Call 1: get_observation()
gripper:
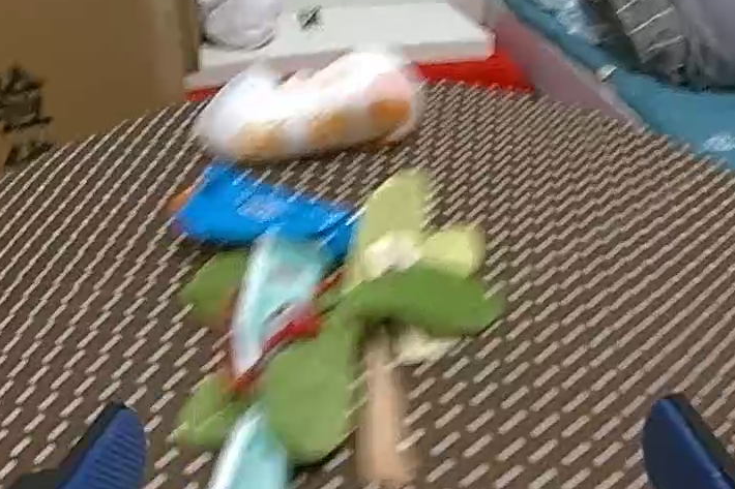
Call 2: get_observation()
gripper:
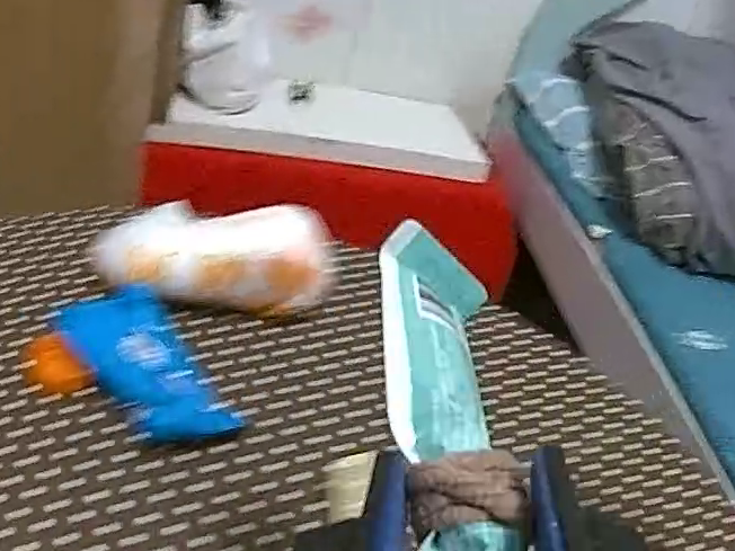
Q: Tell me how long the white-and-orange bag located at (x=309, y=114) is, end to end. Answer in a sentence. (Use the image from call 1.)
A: It measures roughly 134 millimeters.
